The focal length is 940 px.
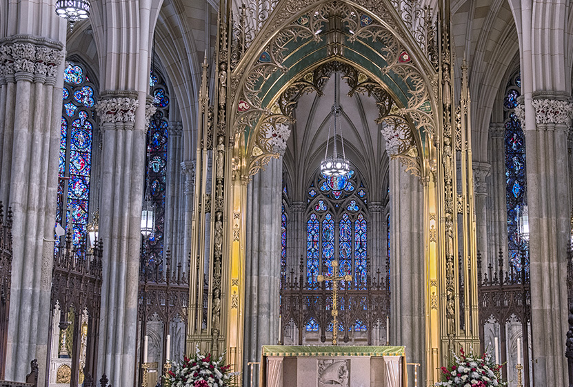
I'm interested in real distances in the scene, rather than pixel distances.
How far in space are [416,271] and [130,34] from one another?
9.27m

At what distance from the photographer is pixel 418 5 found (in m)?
23.8

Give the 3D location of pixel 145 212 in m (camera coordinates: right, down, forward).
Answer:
(-4.76, 0.62, 31.96)

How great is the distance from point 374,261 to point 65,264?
20.9m

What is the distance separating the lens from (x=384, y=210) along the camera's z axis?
39.4 meters

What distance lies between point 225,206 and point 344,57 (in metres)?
3.69

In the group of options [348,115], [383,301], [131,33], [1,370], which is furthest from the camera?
[348,115]

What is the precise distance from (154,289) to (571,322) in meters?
16.5

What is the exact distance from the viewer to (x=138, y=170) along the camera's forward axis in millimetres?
22242

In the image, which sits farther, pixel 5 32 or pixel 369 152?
pixel 369 152

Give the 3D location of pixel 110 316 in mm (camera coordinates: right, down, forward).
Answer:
(-3920, 2755, 21260)

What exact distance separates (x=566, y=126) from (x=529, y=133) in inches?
34.7

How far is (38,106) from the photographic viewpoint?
1782 centimetres

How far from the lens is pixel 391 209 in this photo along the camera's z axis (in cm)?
2521

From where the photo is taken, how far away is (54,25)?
18.3m

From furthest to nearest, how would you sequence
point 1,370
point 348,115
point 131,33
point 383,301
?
point 348,115, point 383,301, point 131,33, point 1,370

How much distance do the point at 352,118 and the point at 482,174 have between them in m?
9.05

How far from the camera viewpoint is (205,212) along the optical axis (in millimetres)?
17095

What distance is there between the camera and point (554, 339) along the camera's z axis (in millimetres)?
20694

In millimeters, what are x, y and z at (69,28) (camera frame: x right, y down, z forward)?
(-6363, -4838, 27829)

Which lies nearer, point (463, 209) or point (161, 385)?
point (463, 209)

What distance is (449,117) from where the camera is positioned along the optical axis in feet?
56.1
